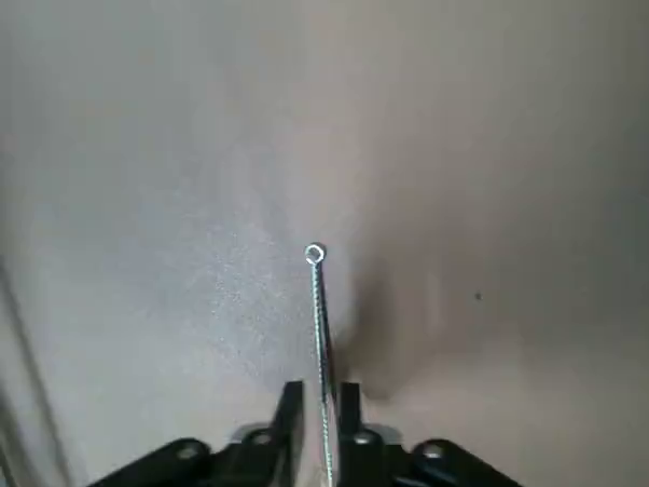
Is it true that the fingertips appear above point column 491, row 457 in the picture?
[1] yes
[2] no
1
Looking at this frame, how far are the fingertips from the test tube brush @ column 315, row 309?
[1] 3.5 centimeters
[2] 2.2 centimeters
1
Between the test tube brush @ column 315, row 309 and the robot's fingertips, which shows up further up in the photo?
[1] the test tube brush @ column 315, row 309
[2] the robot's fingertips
1
